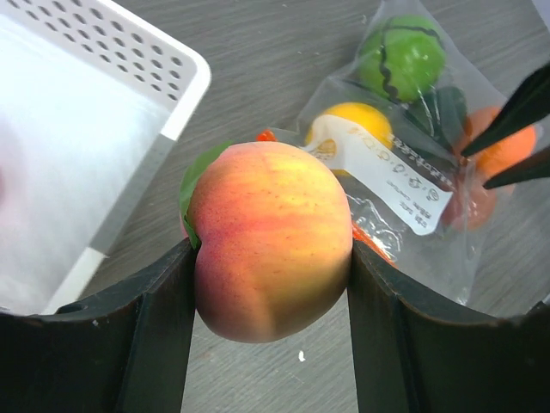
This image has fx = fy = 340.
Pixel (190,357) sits 26.5 centimeters from the camera.
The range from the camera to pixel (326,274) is 12.1 centimeters.
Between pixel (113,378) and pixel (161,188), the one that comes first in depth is pixel (113,378).
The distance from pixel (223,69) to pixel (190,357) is 26.2 centimeters.
